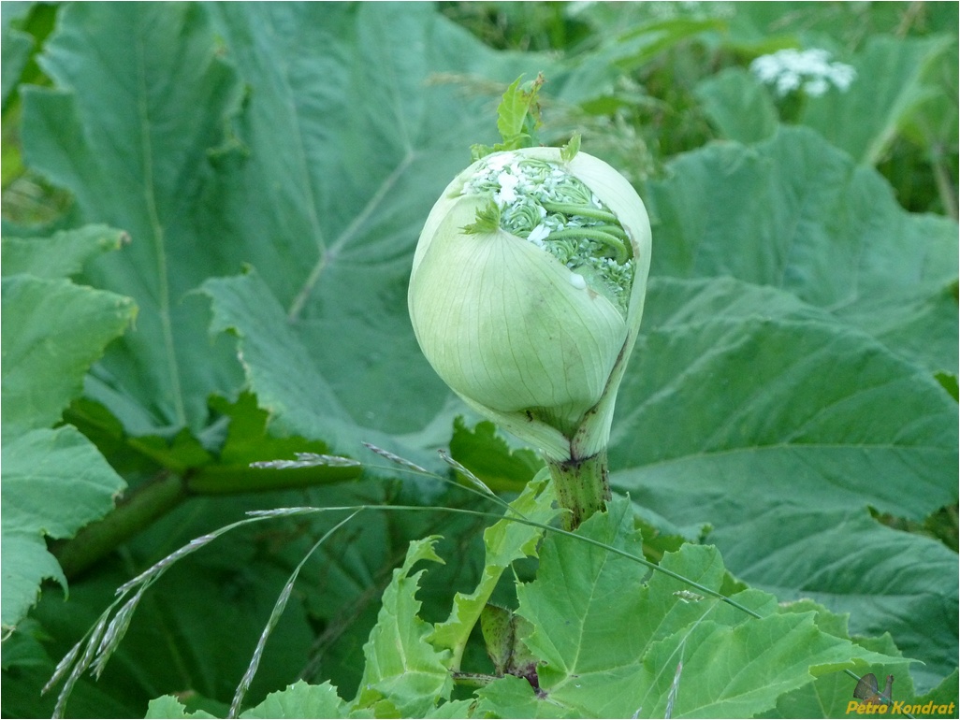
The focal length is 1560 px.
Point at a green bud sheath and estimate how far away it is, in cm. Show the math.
Position in the image: (534, 295)
Opposite edges: (529, 148), (549, 459)
Apparent size = sqrt((549 - 529)^2 + (459 - 148)^2) = 312 px
True size ≈ 13.5 cm
Depth = focal length * true size / apparent size = 1560 * 13.5 / 312 = 67.5 cm
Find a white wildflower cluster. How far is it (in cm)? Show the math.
Position in the image: (559, 221)
Opposite edges: (484, 159), (632, 280)
Apparent size = sqrt((632 - 484)^2 + (280 - 159)^2) = 191 px
True size ≈ 8.2 cm
Depth = focal length * true size / apparent size = 1560 * 8.2 / 191 = 67.0 cm
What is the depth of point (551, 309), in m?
0.660
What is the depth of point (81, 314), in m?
0.963
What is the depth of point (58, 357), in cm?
95.9
